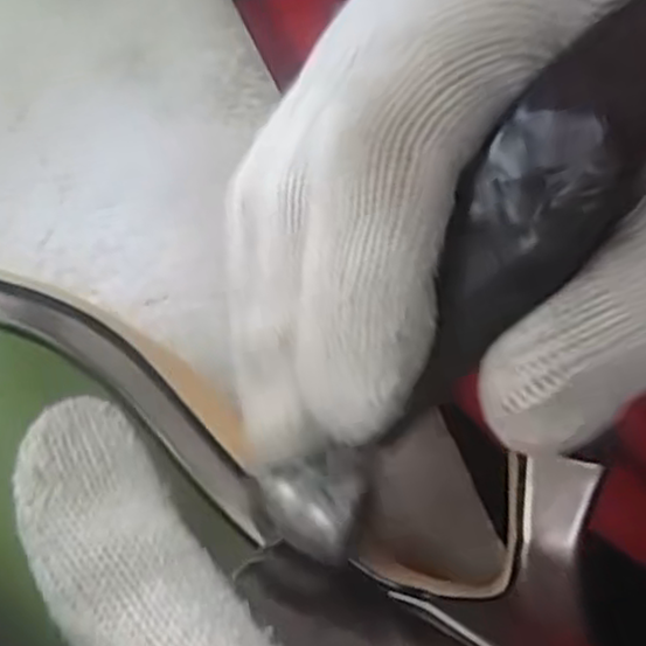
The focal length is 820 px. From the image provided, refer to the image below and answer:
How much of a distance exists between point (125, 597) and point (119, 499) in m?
0.02

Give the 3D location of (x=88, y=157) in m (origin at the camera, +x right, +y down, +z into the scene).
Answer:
(-0.082, -0.058, 0.274)

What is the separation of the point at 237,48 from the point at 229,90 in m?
0.02

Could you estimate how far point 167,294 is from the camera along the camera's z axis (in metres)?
0.26

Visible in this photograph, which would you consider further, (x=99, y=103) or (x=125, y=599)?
(x=99, y=103)

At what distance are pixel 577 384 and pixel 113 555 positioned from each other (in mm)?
83

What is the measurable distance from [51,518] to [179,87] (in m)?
0.19

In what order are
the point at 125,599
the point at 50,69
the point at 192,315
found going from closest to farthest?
the point at 125,599 → the point at 192,315 → the point at 50,69

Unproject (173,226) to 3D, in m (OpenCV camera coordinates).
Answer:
(-0.051, -0.033, 0.270)

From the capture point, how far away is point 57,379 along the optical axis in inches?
6.80

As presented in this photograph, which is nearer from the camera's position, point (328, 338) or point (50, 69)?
point (328, 338)

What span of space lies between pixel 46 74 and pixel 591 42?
0.20 metres

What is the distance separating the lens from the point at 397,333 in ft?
0.47

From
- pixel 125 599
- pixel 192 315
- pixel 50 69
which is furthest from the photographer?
pixel 50 69

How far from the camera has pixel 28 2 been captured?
29.8 centimetres

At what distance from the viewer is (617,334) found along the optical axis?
14.6 cm

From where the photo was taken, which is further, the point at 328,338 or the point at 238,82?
the point at 238,82

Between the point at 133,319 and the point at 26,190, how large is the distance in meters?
0.06

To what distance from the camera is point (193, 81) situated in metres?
0.29

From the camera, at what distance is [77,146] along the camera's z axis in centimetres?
27.5

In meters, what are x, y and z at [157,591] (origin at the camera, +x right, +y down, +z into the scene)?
(-0.029, 0.045, 0.142)

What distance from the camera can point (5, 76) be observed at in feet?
0.93

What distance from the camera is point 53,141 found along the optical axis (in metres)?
0.27
